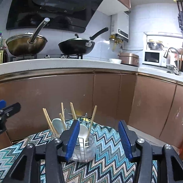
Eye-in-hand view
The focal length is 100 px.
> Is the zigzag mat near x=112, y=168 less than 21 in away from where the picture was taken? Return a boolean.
True
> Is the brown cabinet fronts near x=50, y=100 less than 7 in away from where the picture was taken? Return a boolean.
False
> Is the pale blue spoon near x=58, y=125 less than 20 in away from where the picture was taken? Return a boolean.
True
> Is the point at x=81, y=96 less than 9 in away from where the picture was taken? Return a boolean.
False
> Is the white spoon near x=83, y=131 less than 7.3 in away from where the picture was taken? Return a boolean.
False
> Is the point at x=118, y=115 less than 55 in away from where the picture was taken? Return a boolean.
True
